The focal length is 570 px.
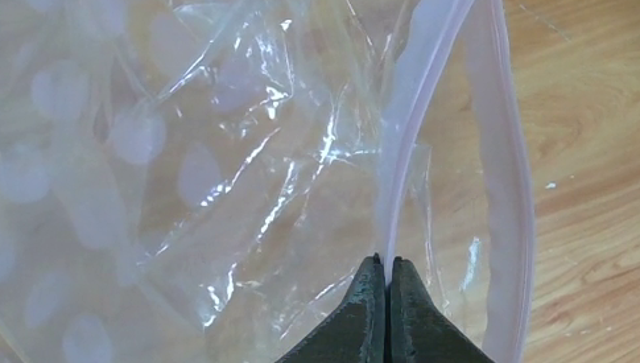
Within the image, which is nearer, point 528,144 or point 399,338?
point 399,338

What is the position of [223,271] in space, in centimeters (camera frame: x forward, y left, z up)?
(30.8, 5.0, -4.8)

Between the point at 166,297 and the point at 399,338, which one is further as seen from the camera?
the point at 166,297

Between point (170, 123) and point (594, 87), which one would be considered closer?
point (170, 123)

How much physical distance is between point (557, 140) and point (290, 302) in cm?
19.1

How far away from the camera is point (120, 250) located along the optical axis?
30.7 cm

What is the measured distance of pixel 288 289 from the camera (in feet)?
1.023

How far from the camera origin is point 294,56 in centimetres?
32.2

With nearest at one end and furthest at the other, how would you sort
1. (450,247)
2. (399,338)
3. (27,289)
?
1. (399,338)
2. (27,289)
3. (450,247)

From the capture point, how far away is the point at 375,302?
0.363ft

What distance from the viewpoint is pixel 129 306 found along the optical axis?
0.304m

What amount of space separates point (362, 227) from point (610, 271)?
0.164 m

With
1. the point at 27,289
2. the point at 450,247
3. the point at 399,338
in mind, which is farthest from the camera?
the point at 450,247

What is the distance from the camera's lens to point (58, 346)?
0.300m

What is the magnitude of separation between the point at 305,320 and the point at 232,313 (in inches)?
1.51

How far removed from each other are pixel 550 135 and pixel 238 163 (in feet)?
0.625

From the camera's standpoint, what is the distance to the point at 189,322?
0.305m

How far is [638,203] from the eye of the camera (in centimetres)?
34.3

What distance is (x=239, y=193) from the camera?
313mm

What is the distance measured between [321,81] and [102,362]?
18.6cm

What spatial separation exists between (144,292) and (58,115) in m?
0.101

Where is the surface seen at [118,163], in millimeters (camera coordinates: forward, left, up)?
(311, 103, 9)

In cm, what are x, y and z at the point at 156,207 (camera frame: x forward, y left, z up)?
(31.0, 8.4, -1.4)
